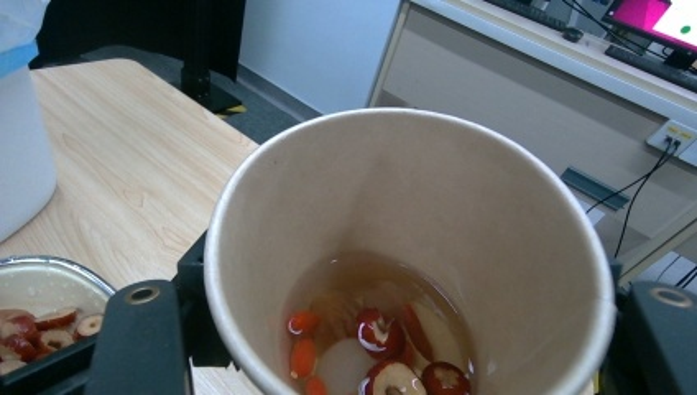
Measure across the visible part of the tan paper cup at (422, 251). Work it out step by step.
Actual size ≈ 7.6 cm
Endpoints: (207, 250), (602, 253)
Apparent size = √((602 − 207)² + (253 − 250)²) = 395 px
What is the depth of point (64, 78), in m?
0.508
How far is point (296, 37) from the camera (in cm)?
161.8
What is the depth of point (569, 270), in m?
0.074
